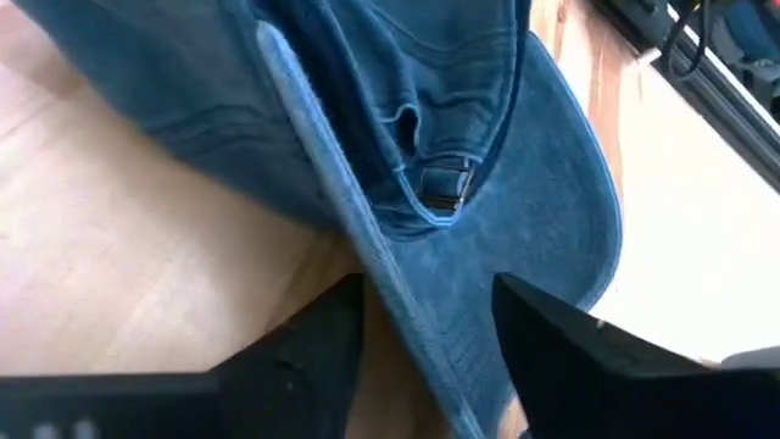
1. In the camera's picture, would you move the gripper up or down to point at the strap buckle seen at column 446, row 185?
Up, toward the strap buckle seen at column 446, row 185.
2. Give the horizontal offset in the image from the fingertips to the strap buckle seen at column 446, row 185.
It's 1 centimetre to the right.
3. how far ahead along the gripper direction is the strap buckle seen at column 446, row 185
About 5 centimetres.
